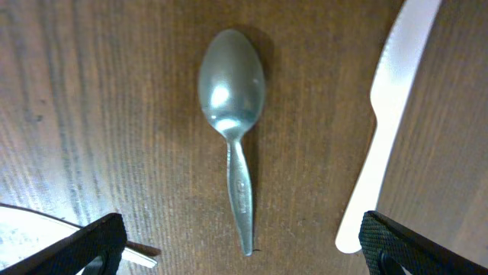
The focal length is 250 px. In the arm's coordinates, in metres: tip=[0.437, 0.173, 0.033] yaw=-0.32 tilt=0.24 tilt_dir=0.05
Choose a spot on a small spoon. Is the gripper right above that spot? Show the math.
Small spoon: pixel (231, 81)
Spot straight below the gripper: (225, 173)
Error right in the image ≈ 0.001 m
Error up in the image ≈ 0.050 m
Image right, in the arm's axes = (cos(yaw), sin(yaw)) = (cos(-0.32), sin(-0.32)) = (0.949, -0.315)
Image up, in the arm's axes = (-sin(yaw), cos(yaw)) = (0.315, 0.949)
Move = error right × image right + error up × image up = 0.001 × (0.949, -0.315) + 0.050 × (0.315, 0.949) = (0.017, 0.047) m
Goal = tip + move = (0.437, 0.173) + (0.017, 0.047) = (0.454, 0.220) m
Length of the move = √(0.017² + 0.047²) = 0.050 m
Lined up (within 0.02 m)? 0.050 ≥ 0.02, so no
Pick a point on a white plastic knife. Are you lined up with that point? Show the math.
White plastic knife: pixel (400, 57)
Spot straight below the gripper: (225, 173)
Error right in the image ≈ 0.093 m
Error up in the image ≈ 0.059 m
Image right, in the arm's axes = (cos(yaw), sin(yaw)) = (cos(-0.32), sin(-0.32)) = (0.949, -0.315)
Image up, in the arm's axes = (-sin(yaw), cos(yaw)) = (0.315, 0.949)
Move = error right × image right + error up × image up = 0.093 × (0.949, -0.315) + 0.059 × (0.315, 0.949) = (0.107, 0.027) m
Goal = tip + move = (0.437, 0.173) + (0.107, 0.027) = (0.544, 0.200) m
Length of the move = √(0.107² + 0.027²) = 0.110 m
Lined up (within 0.02 m)? 0.110 ≥ 0.02, so no
